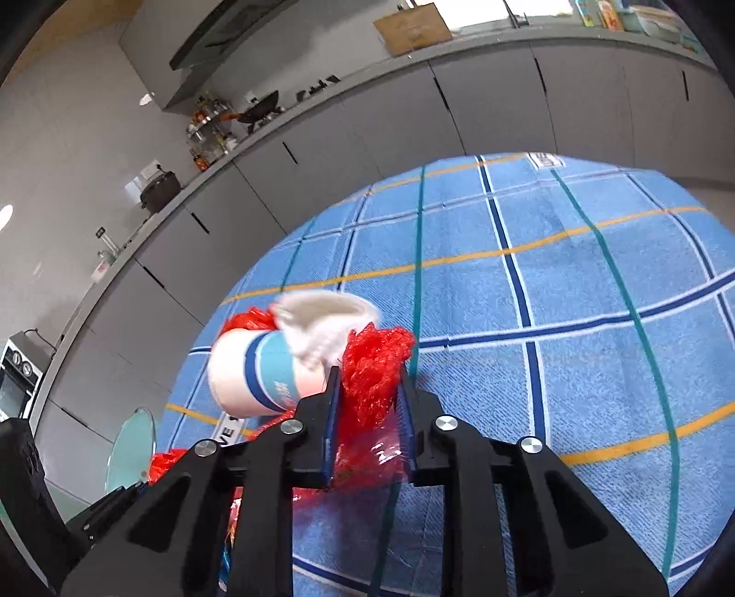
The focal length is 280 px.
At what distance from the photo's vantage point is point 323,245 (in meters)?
0.332

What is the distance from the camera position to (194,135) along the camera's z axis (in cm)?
163.4

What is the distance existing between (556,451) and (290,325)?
16.1 centimetres

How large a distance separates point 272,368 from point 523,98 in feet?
4.143

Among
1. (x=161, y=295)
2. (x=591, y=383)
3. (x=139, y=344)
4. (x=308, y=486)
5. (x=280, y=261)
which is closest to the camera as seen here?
(x=308, y=486)

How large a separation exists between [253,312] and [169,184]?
1613 mm

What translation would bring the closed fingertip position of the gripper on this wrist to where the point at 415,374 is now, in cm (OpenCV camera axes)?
(3.2, 1.0, 4.7)

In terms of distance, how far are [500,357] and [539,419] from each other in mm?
47

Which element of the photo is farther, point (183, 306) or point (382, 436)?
point (183, 306)

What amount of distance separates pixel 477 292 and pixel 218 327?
0.294m

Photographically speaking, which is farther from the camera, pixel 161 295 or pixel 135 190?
pixel 135 190

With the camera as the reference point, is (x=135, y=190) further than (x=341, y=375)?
Yes

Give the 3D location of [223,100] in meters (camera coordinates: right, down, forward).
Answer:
(-1.098, -1.568, 1.595)

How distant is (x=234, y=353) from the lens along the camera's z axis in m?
0.173

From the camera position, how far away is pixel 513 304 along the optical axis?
0.172 metres

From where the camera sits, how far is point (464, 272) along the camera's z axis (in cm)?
21.1

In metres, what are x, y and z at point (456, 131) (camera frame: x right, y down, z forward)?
(0.397, -0.734, 1.015)

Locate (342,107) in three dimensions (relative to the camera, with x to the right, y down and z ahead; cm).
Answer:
(-9.9, -87.9, 106.6)

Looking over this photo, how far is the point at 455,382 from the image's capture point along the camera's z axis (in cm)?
15.8

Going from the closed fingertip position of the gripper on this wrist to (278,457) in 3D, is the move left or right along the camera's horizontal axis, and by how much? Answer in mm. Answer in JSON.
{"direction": "left", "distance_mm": 23}

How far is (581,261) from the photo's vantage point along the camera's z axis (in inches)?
6.21

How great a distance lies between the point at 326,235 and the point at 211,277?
1.279 meters

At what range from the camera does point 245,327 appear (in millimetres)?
225

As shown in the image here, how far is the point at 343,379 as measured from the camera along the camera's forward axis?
0.112m

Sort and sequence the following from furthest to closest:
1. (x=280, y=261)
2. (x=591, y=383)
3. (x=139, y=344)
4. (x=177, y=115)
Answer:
(x=177, y=115) → (x=139, y=344) → (x=280, y=261) → (x=591, y=383)

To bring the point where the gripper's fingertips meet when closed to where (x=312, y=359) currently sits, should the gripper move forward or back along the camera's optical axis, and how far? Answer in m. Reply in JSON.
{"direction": "forward", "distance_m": 0.023}

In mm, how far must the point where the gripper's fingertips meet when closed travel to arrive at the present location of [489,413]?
72
